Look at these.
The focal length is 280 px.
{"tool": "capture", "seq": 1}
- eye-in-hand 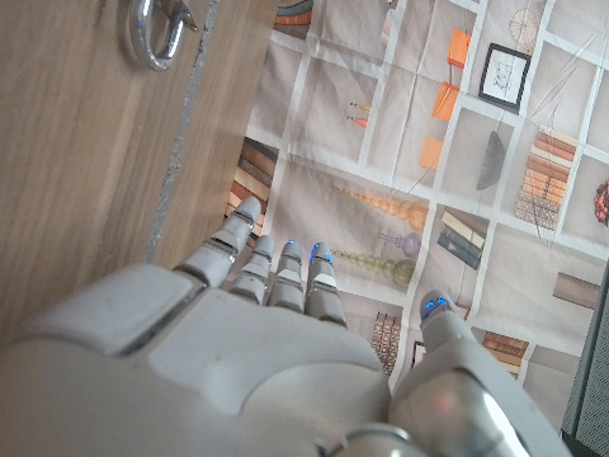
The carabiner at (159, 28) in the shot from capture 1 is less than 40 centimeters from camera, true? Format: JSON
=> {"estimate": true}
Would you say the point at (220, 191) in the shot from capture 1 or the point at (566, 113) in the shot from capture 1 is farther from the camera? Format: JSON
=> {"estimate": "point at (566, 113) in the shot from capture 1"}
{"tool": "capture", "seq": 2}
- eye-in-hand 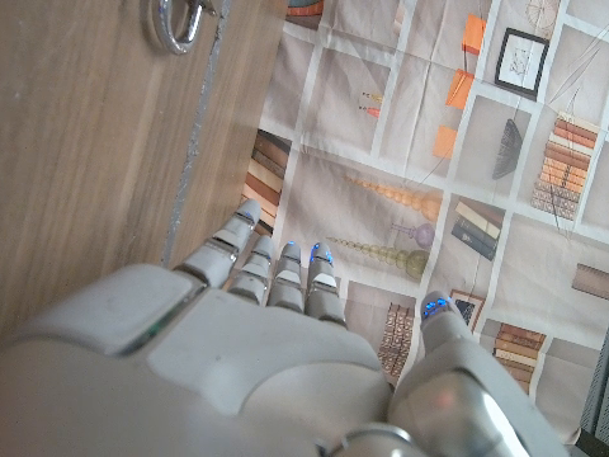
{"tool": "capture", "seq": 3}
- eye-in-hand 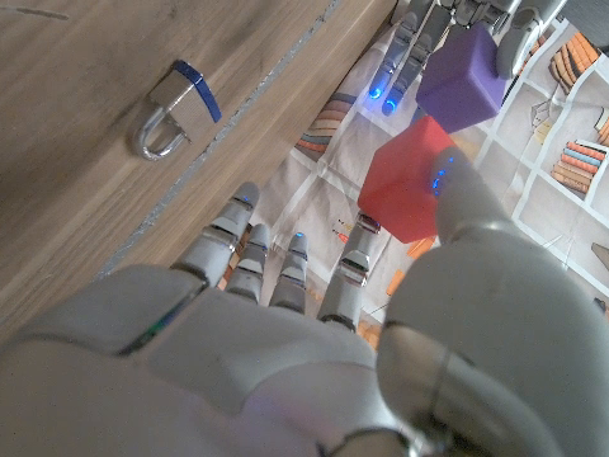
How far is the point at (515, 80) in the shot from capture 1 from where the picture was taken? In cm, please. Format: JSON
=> {"estimate_cm": 54.9}
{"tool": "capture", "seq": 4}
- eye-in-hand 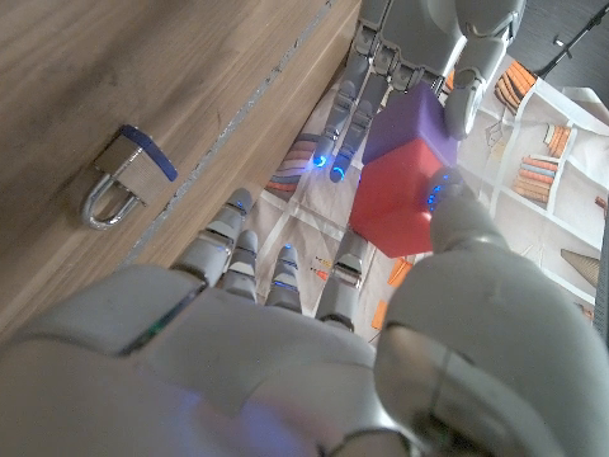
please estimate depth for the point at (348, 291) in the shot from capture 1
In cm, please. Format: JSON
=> {"estimate_cm": 55.0}
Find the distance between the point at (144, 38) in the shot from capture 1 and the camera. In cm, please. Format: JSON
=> {"estimate_cm": 16.5}
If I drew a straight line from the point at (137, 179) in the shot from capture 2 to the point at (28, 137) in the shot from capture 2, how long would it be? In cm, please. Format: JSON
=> {"estimate_cm": 7.9}
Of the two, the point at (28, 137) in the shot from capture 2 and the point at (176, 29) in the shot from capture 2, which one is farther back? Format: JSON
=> {"estimate": "point at (176, 29) in the shot from capture 2"}
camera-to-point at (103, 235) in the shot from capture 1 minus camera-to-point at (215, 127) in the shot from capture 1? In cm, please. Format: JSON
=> {"estimate_cm": -16.3}
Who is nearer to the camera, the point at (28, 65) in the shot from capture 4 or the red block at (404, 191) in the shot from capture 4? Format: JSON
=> {"estimate": "red block at (404, 191) in the shot from capture 4"}
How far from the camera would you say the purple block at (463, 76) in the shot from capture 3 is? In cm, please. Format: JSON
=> {"estimate_cm": 16.7}
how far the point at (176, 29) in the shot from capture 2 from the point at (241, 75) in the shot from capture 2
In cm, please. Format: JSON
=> {"estimate_cm": 18.1}
